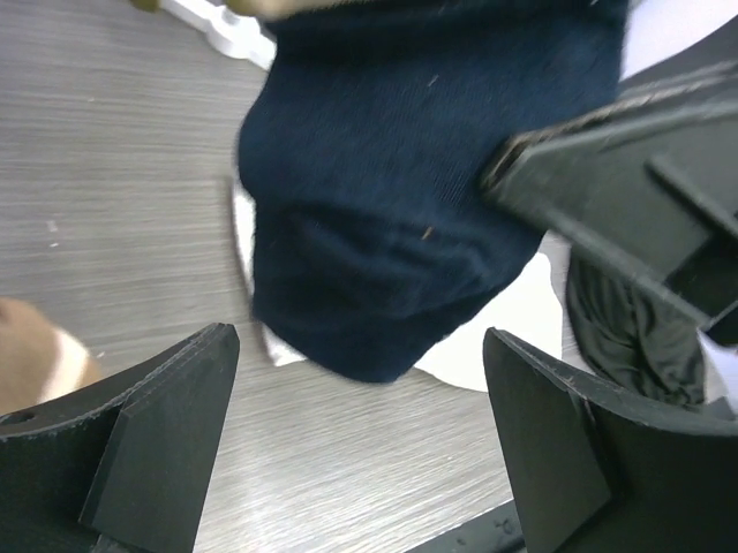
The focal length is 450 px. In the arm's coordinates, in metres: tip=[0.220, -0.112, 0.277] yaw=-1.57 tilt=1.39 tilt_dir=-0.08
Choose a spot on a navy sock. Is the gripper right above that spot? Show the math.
Navy sock: at (392, 230)
Where the gripper would land: (359, 334)
Offset right in the picture ≈ -0.019 m (measured parallel to the ground, though from here the point appears right of the landing spot)
Offset up in the picture ≈ -0.001 m
Picture right, in the arm's axes = (cos(yaw), sin(yaw)) = (cos(-1.57), sin(-1.57)) = (0.001, -1.000)
Picture up, in the arm's axes = (-sin(yaw), cos(yaw)) = (1.000, 0.001)
Move = offset right × picture right + offset up × picture up = -0.019 × (0.001, -1.000) + (-0.001) × (1.000, 0.001) = (-0.001, 0.019) m
New position = tip + move = (0.220, -0.112) + (-0.001, 0.019) = (0.219, -0.093) m
Distance to move = √((-0.001)² + 0.019²) = 0.019 m
Lined up (within 0.02 m)? 0.019 < 0.02, so yes
